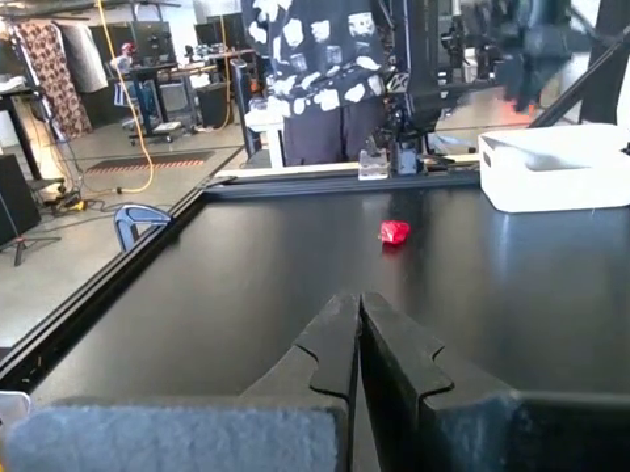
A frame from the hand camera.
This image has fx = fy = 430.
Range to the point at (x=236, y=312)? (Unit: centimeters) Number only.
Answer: 42.7
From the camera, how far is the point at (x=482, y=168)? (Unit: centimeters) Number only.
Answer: 63.3
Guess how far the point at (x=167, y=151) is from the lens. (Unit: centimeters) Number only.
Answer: 450.5
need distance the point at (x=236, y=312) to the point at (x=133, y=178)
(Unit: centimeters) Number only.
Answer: 372.7
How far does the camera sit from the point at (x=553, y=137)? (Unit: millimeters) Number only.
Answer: 638
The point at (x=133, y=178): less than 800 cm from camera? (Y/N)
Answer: Y
